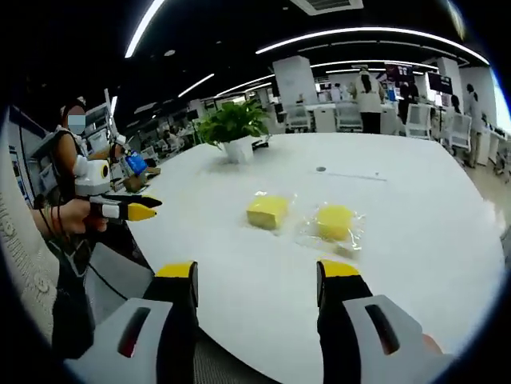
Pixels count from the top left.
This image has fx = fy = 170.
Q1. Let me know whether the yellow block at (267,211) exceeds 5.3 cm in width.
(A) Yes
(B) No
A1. A

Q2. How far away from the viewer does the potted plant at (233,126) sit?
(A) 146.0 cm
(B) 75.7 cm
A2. B

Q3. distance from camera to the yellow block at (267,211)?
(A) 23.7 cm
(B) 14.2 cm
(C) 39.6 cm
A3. C

